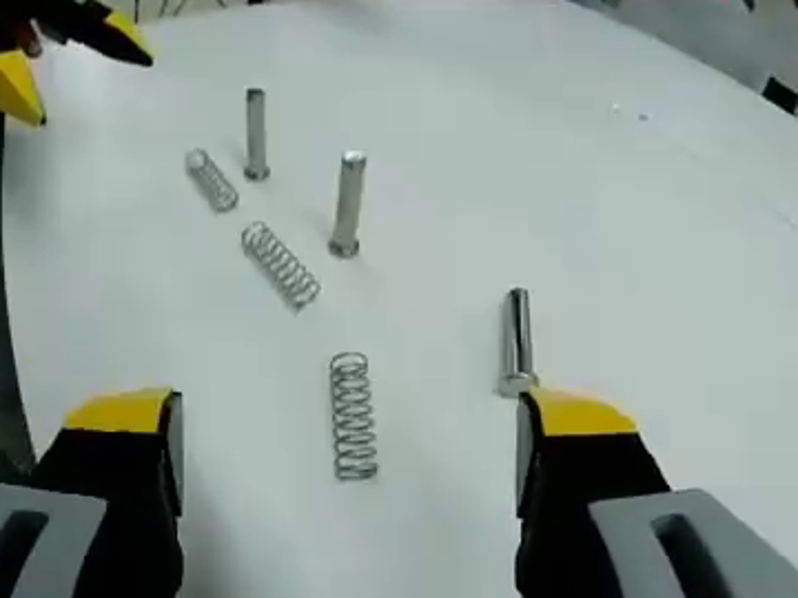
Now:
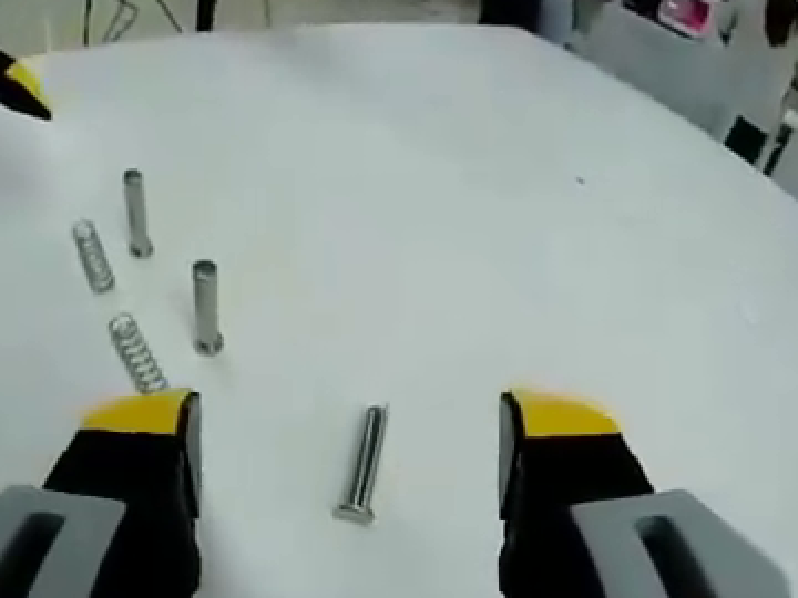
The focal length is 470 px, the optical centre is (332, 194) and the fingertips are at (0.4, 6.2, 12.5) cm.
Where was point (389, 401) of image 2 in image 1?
[523, 287]
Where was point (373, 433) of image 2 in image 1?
[518, 312]
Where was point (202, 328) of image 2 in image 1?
[340, 231]
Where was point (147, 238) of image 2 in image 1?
[264, 161]
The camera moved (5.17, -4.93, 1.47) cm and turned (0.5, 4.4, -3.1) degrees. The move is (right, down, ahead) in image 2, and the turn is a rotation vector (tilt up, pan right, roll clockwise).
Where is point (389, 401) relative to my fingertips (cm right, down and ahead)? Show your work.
Same point in image 1: (523, 287)
Lens distortion: too large to triangulate
Estimated depth ≈ 22.5 cm
Right of the camera ≈ 2.9 cm
Down from the camera ≈ 10.7 cm
From the fingertips = (right, down, depth) − fingertips = (2.9, 10.7, 22.5) − (0.4, 6.2, 12.5) = (2.5, 4.5, 10.0) cm
Is that point where the fingertips would close? no
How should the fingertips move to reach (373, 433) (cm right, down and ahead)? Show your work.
Same point in image 1: (518, 312)
Lens distortion: too large to triangulate
Estimated depth ≈ 20.5 cm
Right of the camera ≈ 2.0 cm
Down from the camera ≈ 11.5 cm
From the fingertips = (right, down, depth) − fingertips = (2.0, 11.5, 20.5) − (0.4, 6.2, 12.5) = (1.6, 5.3, 8.0) cm
Is that point where the fingertips would close? no
